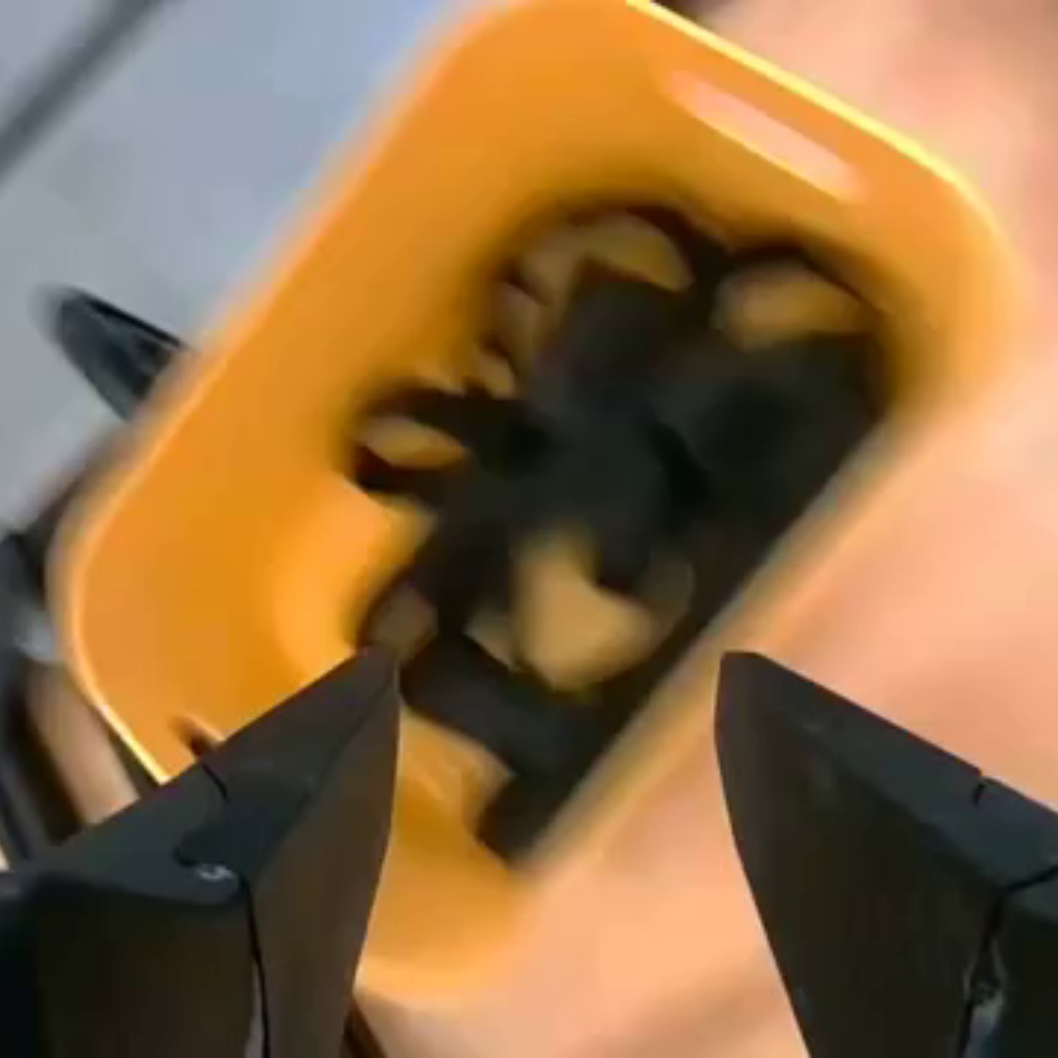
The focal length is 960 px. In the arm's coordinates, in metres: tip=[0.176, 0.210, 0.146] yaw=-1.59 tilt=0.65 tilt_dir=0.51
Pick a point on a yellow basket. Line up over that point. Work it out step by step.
Yellow basket: at (583, 104)
Going straight down, the gripper lands at: (722, 722)
Error right in the picture: about -0.017 m
Error up in the picture: about 0.148 m
Picture right, in the arm's axes = (cos(yaw), sin(yaw)) = (cos(-1.59), sin(-1.59)) = (-0.019, -1.000)
Picture up, in the arm's axes = (-sin(yaw), cos(yaw)) = (1.000, -0.019)
Move = error right * picture right + error up * picture up = -0.017 * (-0.019, -1.000) + 0.148 * (1.000, -0.019) = (0.148, 0.014) m
New position = tip + move = (0.176, 0.210) + (0.148, 0.014) = (0.324, 0.224) m
Length of the move = sqrt(0.148^2 + 0.014^2) = 0.149 m
Lined up before the move (within 0.02 m)? 0.149 >= 0.02, so no
